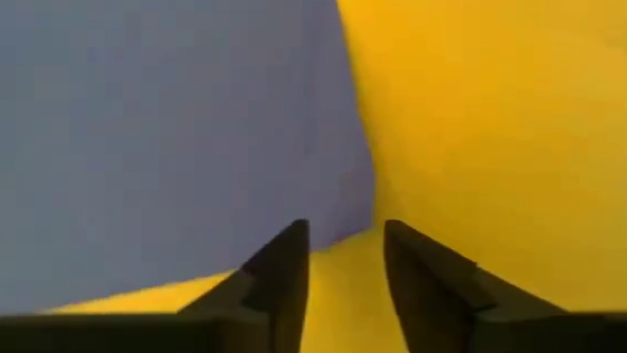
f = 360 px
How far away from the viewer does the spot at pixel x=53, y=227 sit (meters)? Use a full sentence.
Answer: Looking through the camera, the spot at pixel x=53, y=227 is about 0.173 m away.
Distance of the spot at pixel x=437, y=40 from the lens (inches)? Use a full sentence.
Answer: The camera is separated from the spot at pixel x=437, y=40 by 4.8 in.
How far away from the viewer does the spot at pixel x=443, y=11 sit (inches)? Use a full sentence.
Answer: In camera coordinates, the spot at pixel x=443, y=11 has a depth of 4.9 in.
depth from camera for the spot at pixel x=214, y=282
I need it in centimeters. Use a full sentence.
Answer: The spot at pixel x=214, y=282 lies at roughly 14.0 cm from the camera.
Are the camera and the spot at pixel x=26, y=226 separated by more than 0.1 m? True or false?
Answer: true
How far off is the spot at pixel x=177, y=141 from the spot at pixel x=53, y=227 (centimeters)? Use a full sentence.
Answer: The direct distance between the spot at pixel x=53, y=227 and the spot at pixel x=177, y=141 works out to 7.9 cm.
